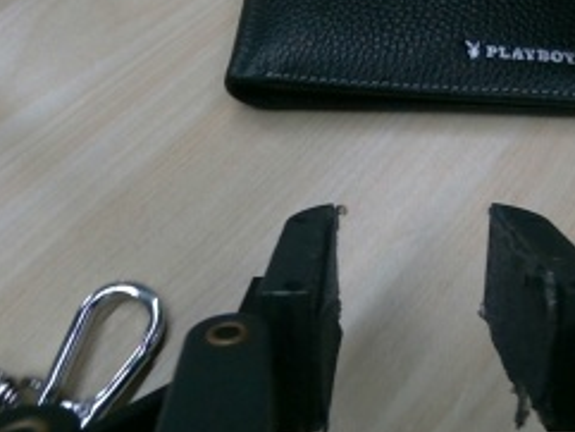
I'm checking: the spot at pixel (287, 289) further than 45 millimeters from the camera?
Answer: yes
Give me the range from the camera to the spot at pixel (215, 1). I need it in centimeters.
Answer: 19.0 centimeters
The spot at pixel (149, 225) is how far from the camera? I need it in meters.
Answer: 0.154 meters
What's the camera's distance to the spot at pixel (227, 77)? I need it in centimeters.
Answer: 15.8 centimeters
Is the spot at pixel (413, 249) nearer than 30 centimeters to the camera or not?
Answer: yes
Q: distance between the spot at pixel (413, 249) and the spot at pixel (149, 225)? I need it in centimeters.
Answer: 7.5 centimeters
